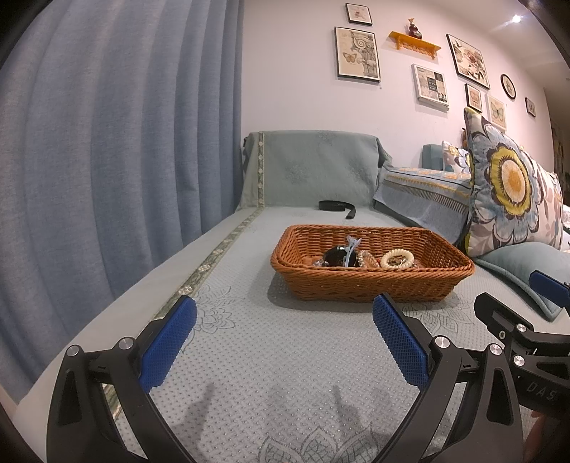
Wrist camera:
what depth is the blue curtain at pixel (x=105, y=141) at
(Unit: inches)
12.9 in
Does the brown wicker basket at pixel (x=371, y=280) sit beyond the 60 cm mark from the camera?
No
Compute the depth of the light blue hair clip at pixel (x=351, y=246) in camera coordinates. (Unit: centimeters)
30.3 cm
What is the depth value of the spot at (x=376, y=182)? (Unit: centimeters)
115.8 cm
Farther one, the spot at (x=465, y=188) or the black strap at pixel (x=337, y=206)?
The black strap at pixel (x=337, y=206)
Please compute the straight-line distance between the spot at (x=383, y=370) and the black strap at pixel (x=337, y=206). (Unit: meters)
0.960 m
